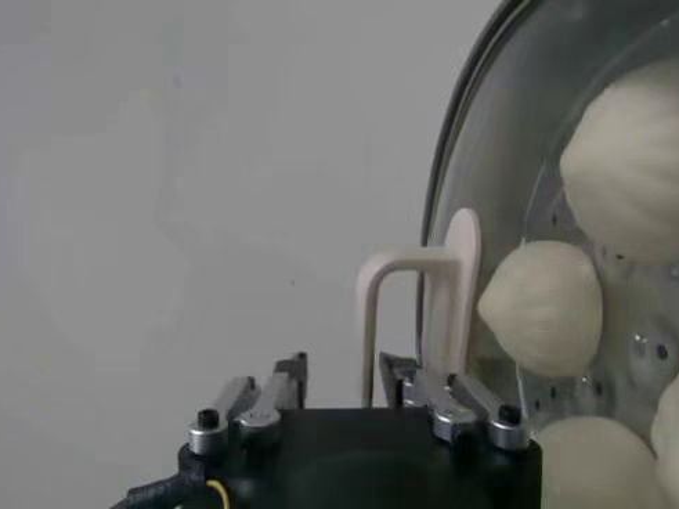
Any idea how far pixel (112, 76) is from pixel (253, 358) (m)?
0.363 metres.

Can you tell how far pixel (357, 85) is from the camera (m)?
0.521 metres.

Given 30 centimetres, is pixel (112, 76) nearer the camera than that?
Nope.

